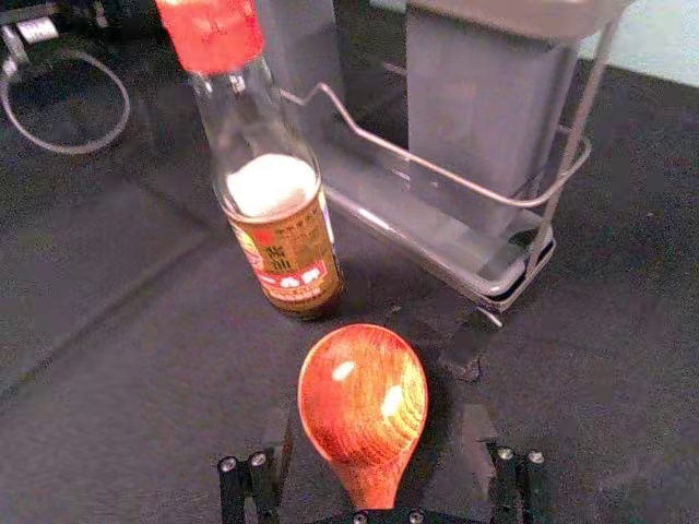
If I'm looking through this camera, how far away is the point at (292,394) (m)? Digits only. 0.235
depth of the point at (401,110)
(in m) Digits only. 0.373
How much distance separates the camera from the point at (190,492) (m)? Digits only. 0.212
Compared to the point at (573,408), how much farther from the lens is the point at (636,294) (m)? Digits only. 0.034
depth from camera for the point at (428,58)
(in m) Digits only. 0.185
So how far is the point at (401,110) from the point at (573,408) (m)? Digits only. 0.268
Estimate the distance that separates the point at (292,394) and the point at (428,58). (in m) Digits only. 0.180
